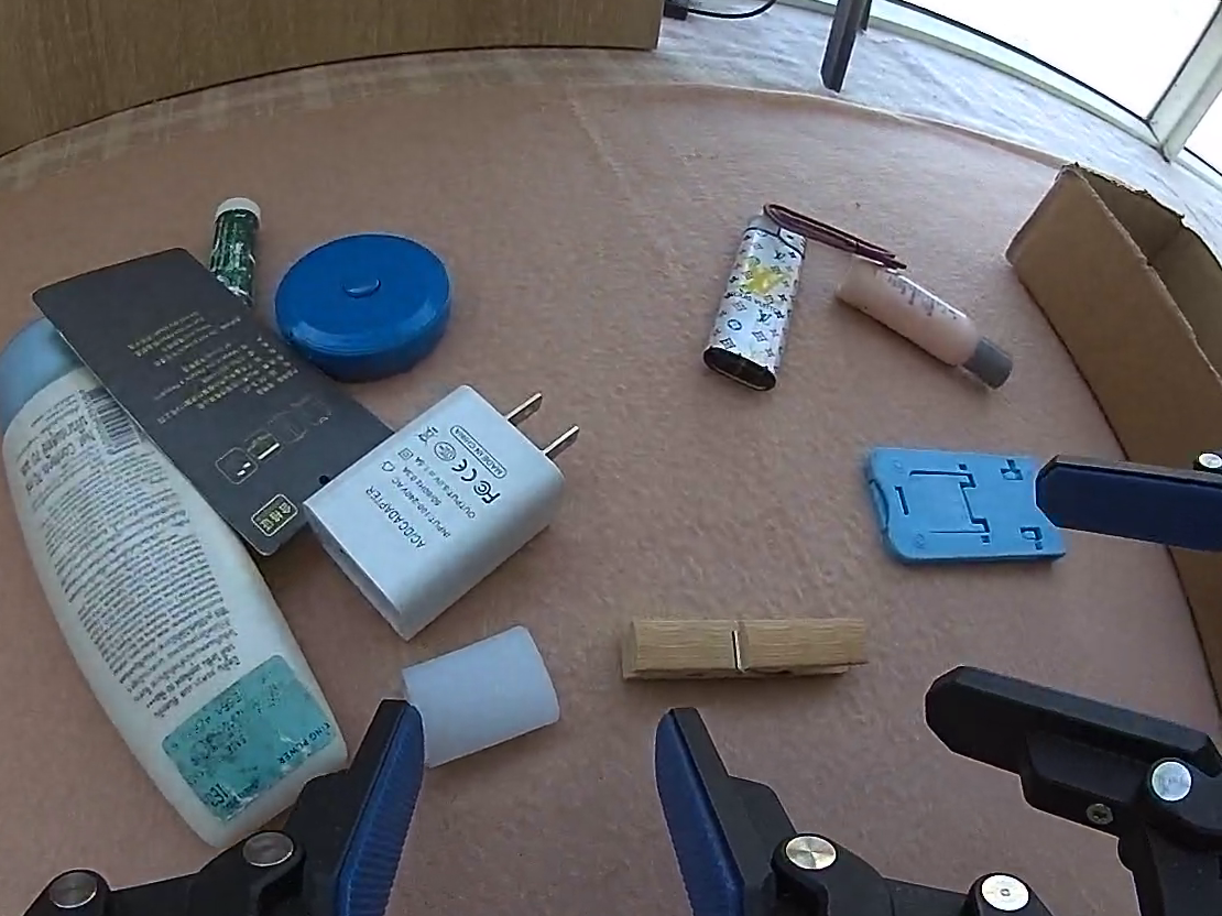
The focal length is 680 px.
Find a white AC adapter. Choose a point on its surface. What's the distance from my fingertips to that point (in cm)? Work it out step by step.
Where the fingertips would meet: at (538, 718), depth ~ 13.1 cm
White AC adapter: at (422, 519), depth ~ 13.7 cm
Forward = object depth - fingertip depth = 13.7 - 13.1 = 0.6 cm
Right of the fingertips ~ -2.4 cm
Down from the fingertips ~ -3.9 cm
Distance = sqrt(forward**2 + right**2 + down**2) = sqrt(0.6**2 + (-2.4)**2 + (-3.9)**2) = 4.6 cm
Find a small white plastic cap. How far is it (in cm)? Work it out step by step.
Location: (489, 693)
Edges: (461, 649), (497, 744)
Span in pixels = sqrt((497 - 461)**2 + (744 - 649)**2) = 102 px
True span ~ 2.1 cm
Depth = focal length * true span / span in pixels = 680 * 2.1 / 102 = 14.0 cm
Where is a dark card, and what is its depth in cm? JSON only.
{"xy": [257, 429], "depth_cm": 15.1}
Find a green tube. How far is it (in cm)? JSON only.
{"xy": [238, 215], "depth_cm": 18.2}
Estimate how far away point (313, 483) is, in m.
0.152
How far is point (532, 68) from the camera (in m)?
0.269
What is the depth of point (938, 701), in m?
0.101
